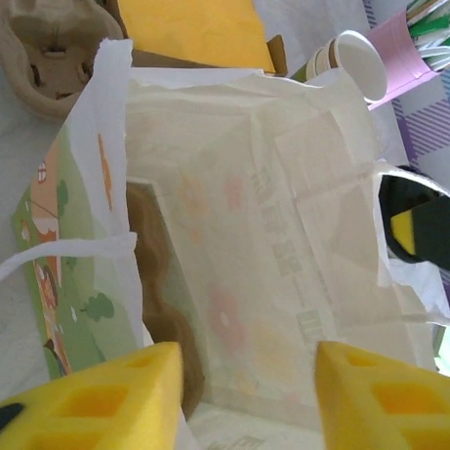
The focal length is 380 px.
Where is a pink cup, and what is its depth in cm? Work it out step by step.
Location: (409, 71)
Endpoints: (372, 30), (404, 92)
Size in pixels = √((404 − 372)² + (92 − 30)²) = 70 px
True size ≈ 9.9 cm
Depth = focal length × true size / size in pixels = 380 × 9.9 / 70 = 53.7 cm
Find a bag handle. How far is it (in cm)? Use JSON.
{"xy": [383, 169], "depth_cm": 19.4}
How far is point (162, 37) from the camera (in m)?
0.405
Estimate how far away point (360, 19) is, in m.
0.743
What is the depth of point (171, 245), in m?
0.354
